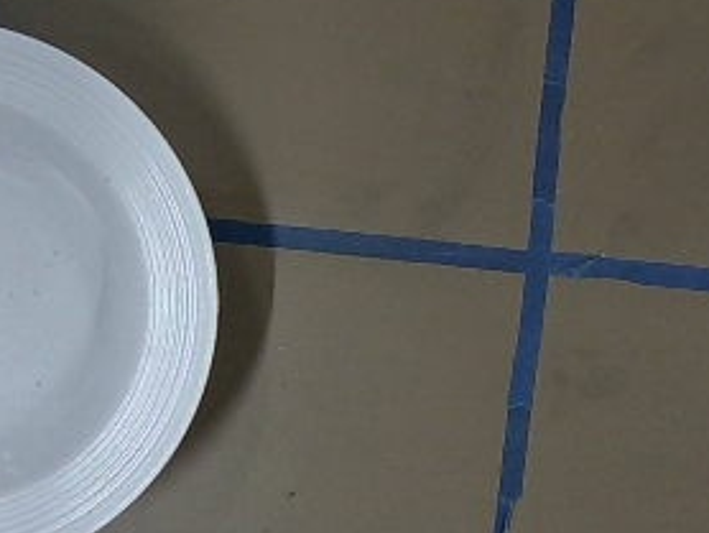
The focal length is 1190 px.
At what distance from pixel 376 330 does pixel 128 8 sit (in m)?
0.17

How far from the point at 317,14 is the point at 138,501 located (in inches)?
8.70

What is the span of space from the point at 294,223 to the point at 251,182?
25 mm

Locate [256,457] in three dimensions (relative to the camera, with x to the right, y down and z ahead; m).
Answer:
(-0.041, 0.081, 0.519)

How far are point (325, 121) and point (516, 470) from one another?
0.17 m

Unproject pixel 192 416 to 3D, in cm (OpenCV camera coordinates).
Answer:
(-6.4, 6.0, 49.1)

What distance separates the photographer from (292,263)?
510 millimetres

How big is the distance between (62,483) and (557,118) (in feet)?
0.83

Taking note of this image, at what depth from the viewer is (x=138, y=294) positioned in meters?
0.49

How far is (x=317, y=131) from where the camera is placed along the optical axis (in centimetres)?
50.3

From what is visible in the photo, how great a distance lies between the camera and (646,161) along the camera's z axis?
493mm

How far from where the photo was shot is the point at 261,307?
1.682 ft

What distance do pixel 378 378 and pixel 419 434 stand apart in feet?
0.10

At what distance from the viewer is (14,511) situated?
505 mm

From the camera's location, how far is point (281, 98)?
503 millimetres

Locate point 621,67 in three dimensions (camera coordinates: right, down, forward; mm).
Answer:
(112, -84, 490)

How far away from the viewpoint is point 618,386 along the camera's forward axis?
0.50 metres

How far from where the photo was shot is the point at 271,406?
517 millimetres
